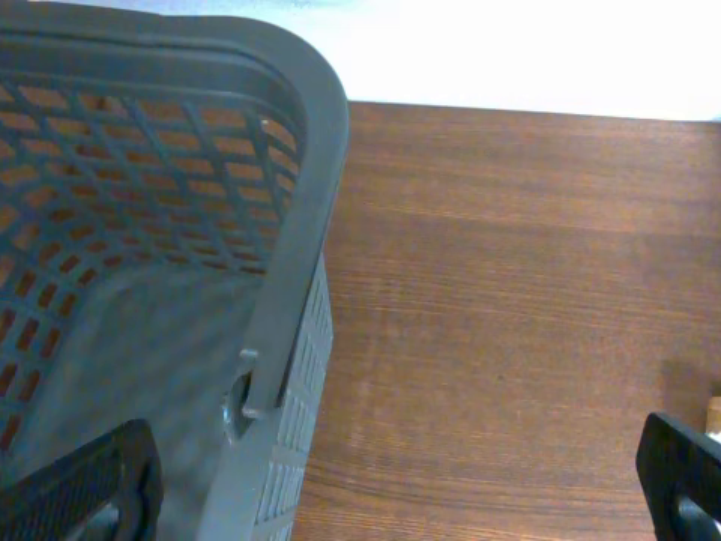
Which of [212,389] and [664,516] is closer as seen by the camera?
[664,516]

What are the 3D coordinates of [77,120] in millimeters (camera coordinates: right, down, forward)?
(-176, -93, 319)

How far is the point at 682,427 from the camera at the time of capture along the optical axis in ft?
0.252

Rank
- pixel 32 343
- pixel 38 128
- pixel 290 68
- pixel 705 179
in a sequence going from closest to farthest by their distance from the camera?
pixel 290 68
pixel 38 128
pixel 32 343
pixel 705 179

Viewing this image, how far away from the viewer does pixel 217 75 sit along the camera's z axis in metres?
0.240

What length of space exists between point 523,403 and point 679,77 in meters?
0.370

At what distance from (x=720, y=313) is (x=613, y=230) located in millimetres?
123

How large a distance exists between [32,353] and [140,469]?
0.395 m

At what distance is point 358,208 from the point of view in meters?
0.516

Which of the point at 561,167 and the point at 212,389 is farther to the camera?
the point at 561,167

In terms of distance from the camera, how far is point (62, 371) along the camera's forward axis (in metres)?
0.449

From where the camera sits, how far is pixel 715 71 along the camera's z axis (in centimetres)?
45.6

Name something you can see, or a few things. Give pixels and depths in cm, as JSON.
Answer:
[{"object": "grey basket", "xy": [99, 226], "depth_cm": 43.1}]

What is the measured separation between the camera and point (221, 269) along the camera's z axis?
48.0 cm

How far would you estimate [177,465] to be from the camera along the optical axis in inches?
16.40

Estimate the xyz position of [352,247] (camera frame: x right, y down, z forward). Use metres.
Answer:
(-0.007, -0.023, 0.497)

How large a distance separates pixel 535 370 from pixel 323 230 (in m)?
0.314

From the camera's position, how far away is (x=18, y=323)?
1.319 feet
